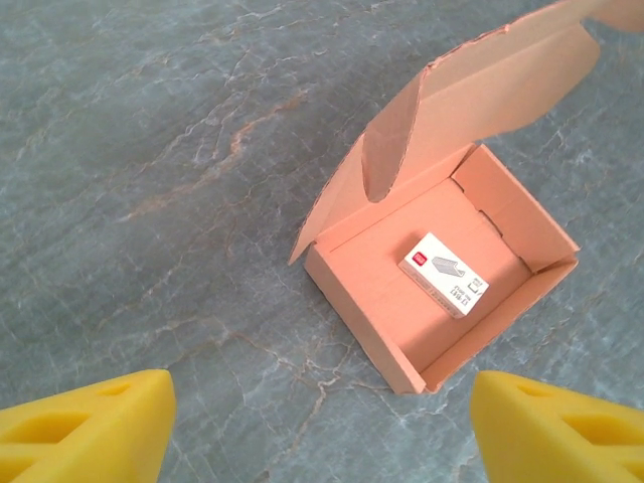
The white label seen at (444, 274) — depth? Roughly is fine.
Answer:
27 centimetres
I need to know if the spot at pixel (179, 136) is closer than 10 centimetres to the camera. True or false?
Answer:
False
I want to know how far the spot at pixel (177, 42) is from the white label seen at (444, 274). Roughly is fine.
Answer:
28 centimetres
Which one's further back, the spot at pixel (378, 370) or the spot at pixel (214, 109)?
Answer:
The spot at pixel (214, 109)
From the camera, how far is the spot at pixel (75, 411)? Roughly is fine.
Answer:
7 centimetres
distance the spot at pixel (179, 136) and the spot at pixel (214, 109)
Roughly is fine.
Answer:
4 centimetres
